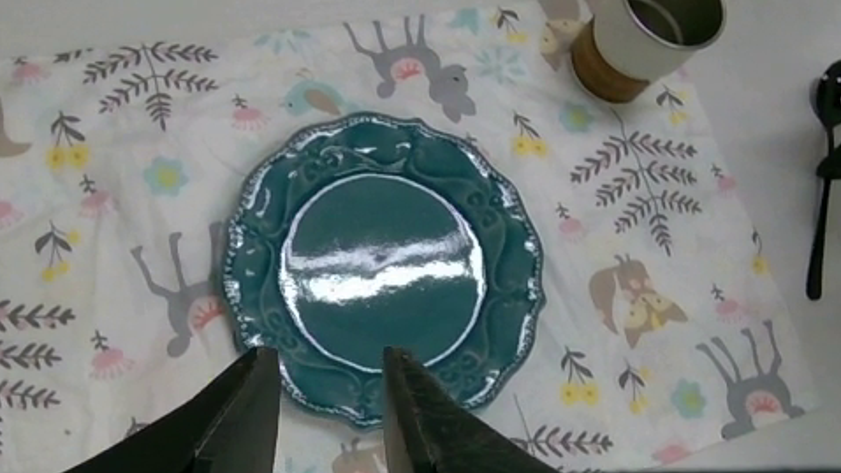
Question: If you want to line up with the round teal glazed plate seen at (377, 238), is it a left or a right move?
Answer: My answer: right.

Question: Is the placemat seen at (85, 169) within a radius of 80cm around the gripper fingertips?
Answer: Yep

Question: What's the forward offset of the round teal glazed plate from the fingertips along the tool axis?
Answer: The round teal glazed plate: 22.1cm.

